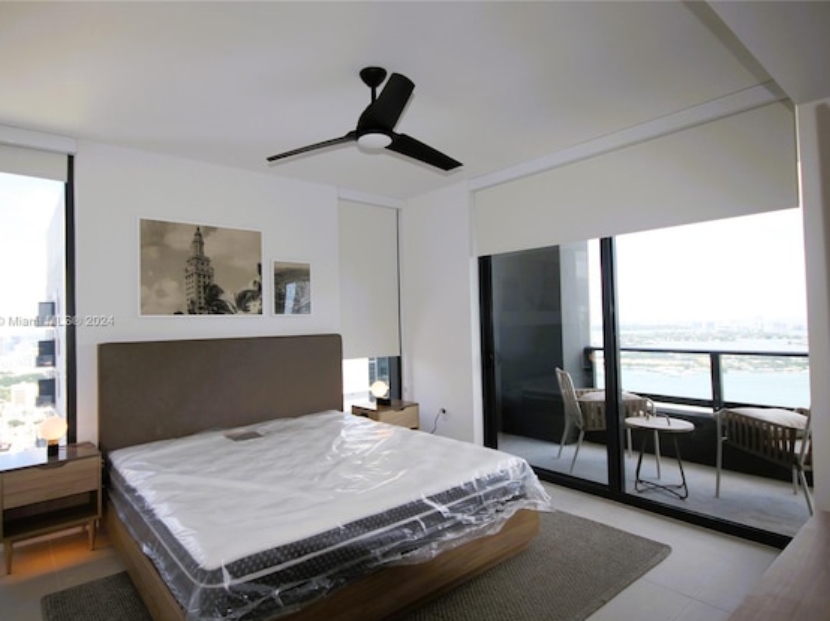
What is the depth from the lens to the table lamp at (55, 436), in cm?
292.6
